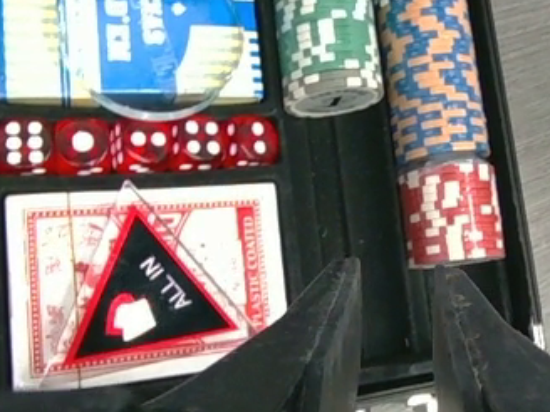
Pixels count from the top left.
Q: Which is the more distant of the spot at x=549, y=39 and the spot at x=163, y=17?
Options: the spot at x=549, y=39 | the spot at x=163, y=17
A: the spot at x=549, y=39
Q: Along the viewing direction, how far away is the spot at x=260, y=277?
Options: 7.4 inches | 10.6 inches
A: 10.6 inches
Q: Depth of the spot at x=220, y=96 from the viewer?
Options: 31.8 inches | 10.8 inches | 18.5 inches | 6.3 inches
A: 10.8 inches
Q: Tell me if the spot at x=200, y=158 is nearer to the camera than 20 inches.
Options: Yes | No
A: Yes
